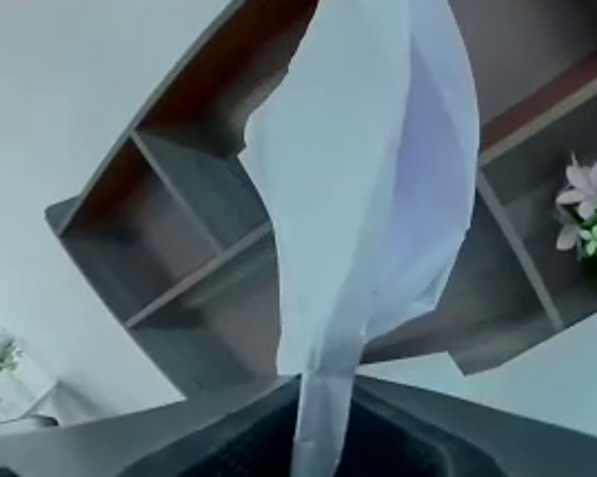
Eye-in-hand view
nearest pick (the surface at (87, 89), the surface at (569, 23)):
The surface at (569, 23)
the surface at (502, 158) depth from viewpoint:
37.2 centimeters
measured depth of the surface at (595, 273):
35.9 centimeters
sensor-to-surface at (41, 351) distance:
115.1 centimeters
viewer distance to the surface at (89, 289):
81.8 centimeters
camera range to the surface at (216, 320):
68.1 centimeters
est. distance the surface at (569, 23) to the surface at (41, 351):
175.9 centimeters
